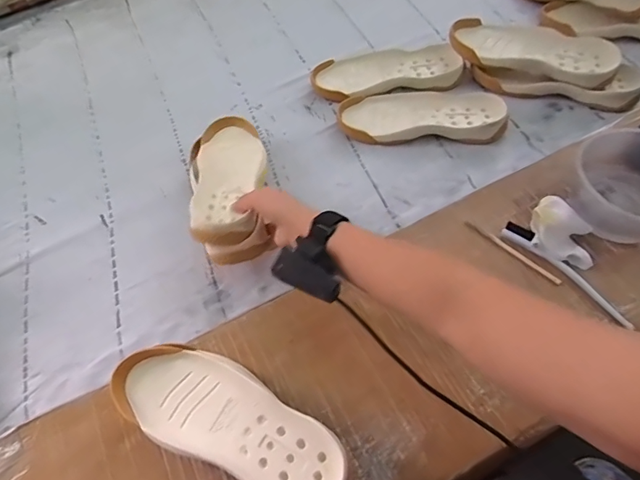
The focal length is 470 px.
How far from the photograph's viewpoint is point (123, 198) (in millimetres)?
693

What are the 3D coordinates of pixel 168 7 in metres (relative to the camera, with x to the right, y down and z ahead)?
(-0.305, -0.468, 0.928)

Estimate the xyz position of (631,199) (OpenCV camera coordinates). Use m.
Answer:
(0.384, -0.050, 0.600)

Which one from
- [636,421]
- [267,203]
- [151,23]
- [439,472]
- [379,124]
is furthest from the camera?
[151,23]

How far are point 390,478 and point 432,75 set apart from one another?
600 millimetres

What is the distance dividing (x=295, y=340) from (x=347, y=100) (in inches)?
16.07

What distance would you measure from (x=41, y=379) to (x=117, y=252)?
18.3 centimetres

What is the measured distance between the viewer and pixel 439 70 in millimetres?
777

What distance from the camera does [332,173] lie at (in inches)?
27.48

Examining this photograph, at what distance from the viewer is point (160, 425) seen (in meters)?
0.45

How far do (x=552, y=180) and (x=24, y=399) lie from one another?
722mm

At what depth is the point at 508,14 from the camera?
873 millimetres

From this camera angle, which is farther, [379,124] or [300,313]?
[379,124]

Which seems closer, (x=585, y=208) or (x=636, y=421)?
(x=636, y=421)

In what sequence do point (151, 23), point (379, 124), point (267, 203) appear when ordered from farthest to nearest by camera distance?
point (151, 23) > point (379, 124) > point (267, 203)

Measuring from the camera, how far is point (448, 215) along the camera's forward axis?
23.54 inches

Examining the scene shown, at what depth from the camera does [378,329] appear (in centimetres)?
53.7

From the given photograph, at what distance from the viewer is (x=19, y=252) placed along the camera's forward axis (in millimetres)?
657

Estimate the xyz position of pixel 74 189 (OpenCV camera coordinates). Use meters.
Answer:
(-0.379, -0.078, 0.707)

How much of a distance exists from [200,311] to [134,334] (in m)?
0.09

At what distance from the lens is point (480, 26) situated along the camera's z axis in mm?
781

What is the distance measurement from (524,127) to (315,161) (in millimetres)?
330

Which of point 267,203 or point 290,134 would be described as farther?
point 290,134
